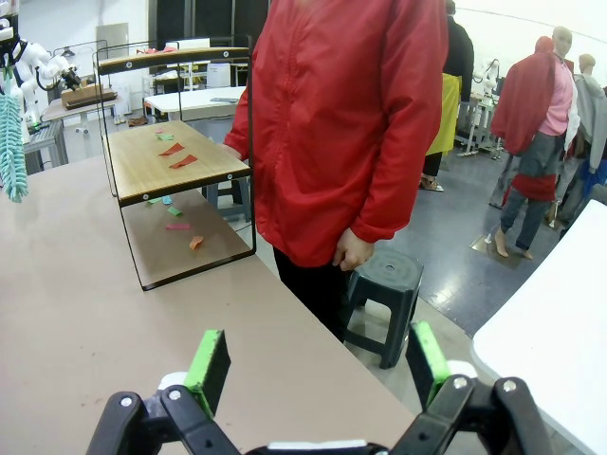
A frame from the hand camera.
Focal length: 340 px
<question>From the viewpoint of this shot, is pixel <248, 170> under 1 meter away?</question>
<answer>Yes</answer>
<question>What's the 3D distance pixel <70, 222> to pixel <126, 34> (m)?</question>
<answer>6.23 meters</answer>
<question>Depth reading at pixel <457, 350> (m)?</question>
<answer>1.48 meters</answer>
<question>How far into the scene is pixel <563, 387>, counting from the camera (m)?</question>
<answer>0.36 meters</answer>
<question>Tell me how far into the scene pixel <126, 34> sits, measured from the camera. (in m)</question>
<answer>4.88 meters</answer>
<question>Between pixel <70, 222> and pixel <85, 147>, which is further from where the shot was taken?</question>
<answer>Pixel <85, 147></answer>
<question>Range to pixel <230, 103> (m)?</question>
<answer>1.80 meters</answer>
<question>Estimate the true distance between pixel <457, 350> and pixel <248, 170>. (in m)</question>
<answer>1.43 meters</answer>
